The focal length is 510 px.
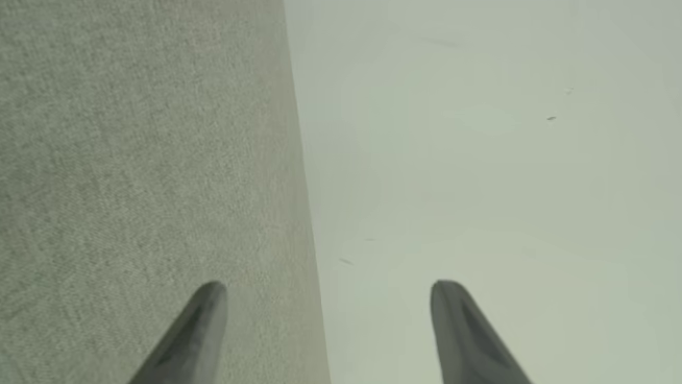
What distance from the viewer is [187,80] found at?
22.6 centimetres

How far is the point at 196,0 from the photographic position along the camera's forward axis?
0.797 ft

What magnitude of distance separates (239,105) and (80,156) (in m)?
0.139

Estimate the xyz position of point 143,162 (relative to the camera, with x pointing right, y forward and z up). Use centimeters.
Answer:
(-7.3, 18.7, 1.1)

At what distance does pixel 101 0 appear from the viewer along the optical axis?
6.78 inches

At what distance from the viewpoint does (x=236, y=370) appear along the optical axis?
0.253 m

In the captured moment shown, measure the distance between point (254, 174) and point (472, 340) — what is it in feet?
0.762

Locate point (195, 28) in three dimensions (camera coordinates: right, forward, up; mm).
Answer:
(-66, 240, 73)

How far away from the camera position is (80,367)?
14.7cm

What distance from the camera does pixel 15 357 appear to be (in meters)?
0.125

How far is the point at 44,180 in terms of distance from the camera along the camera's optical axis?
0.462 ft

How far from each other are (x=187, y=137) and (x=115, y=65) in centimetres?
4.9

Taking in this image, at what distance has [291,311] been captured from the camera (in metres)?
0.367

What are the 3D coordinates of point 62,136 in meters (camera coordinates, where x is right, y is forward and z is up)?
(-0.082, 0.149, 0.016)

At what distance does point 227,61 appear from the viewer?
0.275 metres

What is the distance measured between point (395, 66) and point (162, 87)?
0.324 meters

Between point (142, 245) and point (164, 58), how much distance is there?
0.077m
